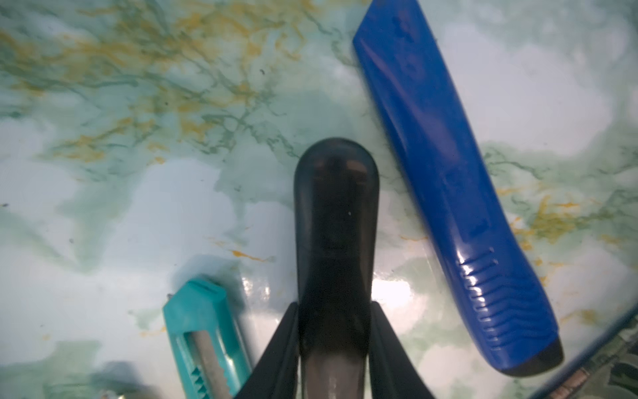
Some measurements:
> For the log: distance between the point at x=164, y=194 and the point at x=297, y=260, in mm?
53 mm.
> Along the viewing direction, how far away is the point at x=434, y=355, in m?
0.109 m.
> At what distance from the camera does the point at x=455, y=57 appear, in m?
0.078 m.
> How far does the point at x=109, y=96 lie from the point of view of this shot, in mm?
71 mm.
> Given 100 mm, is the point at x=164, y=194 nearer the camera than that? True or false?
True.
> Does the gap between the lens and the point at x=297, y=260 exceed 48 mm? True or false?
True.
